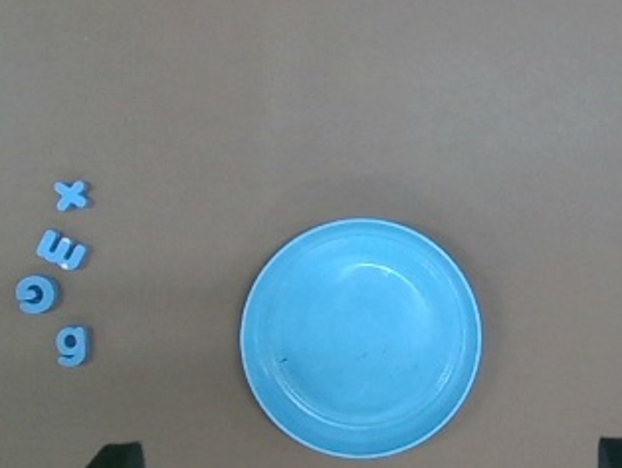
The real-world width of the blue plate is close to 7.8 inches.
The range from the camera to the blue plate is 25.6 inches.
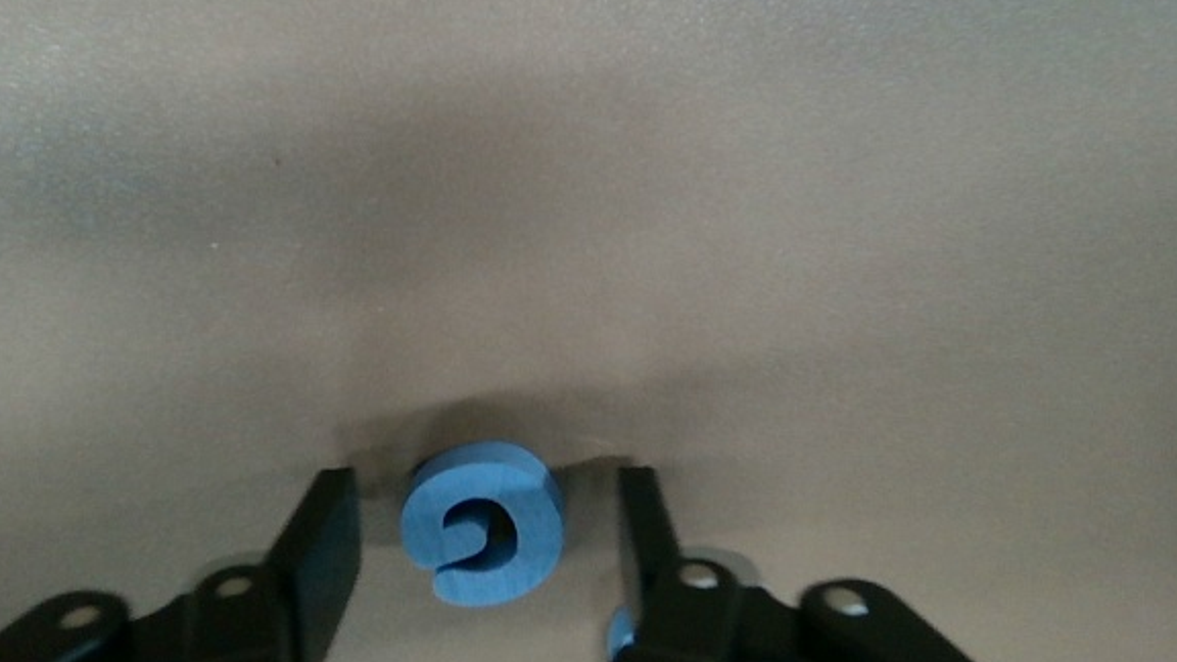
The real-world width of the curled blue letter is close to 1.3 inches.
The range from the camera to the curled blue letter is 6.2 inches.
